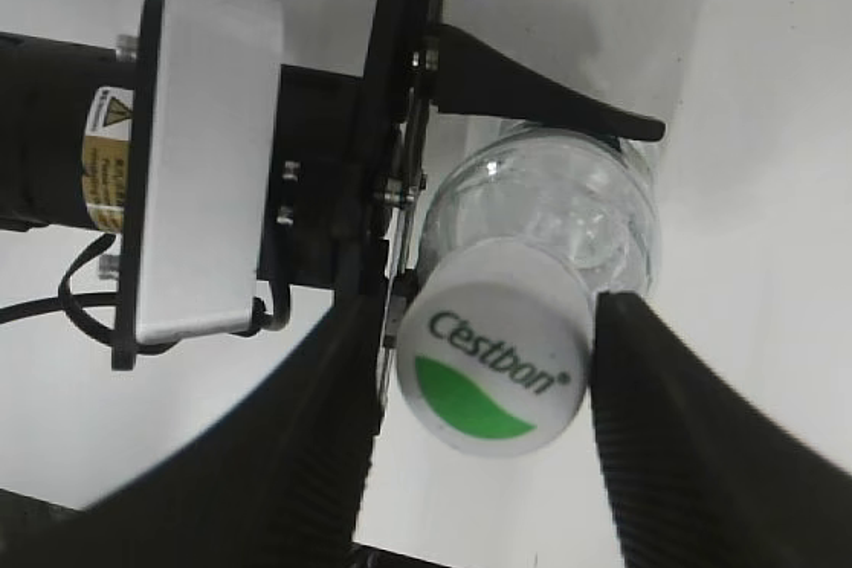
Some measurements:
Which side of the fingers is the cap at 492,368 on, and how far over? Right: 0.1 cm
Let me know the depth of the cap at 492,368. 11.2 cm
